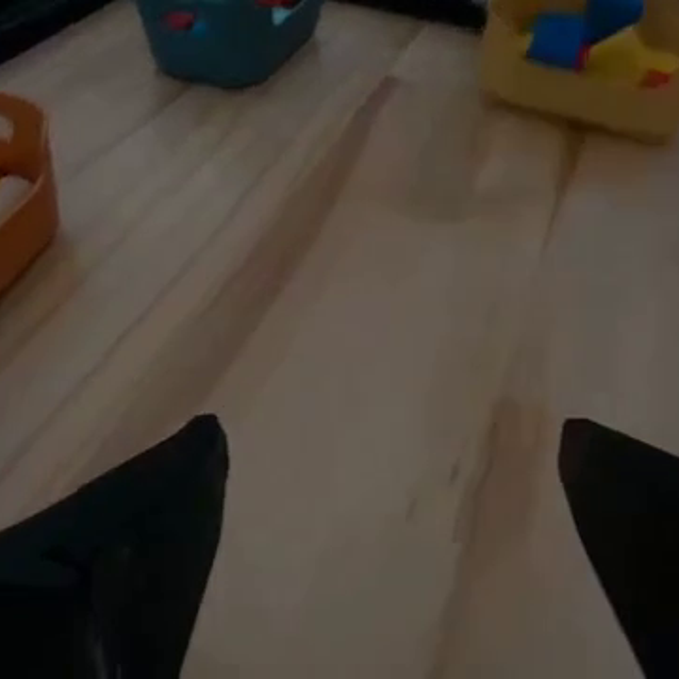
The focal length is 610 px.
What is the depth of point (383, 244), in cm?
31.9
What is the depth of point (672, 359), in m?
0.278
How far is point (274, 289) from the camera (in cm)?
29.1
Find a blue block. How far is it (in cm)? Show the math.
Location: (557, 44)
Opposite edges: (532, 33), (584, 43)
Span in the image = √((584 − 532)² + (43 − 33)²) = 53 px
Physical span ≈ 3.3 cm
Distance = focal length × physical span ÷ span in the image = 610 × 3.3 ÷ 53 = 38.0 cm
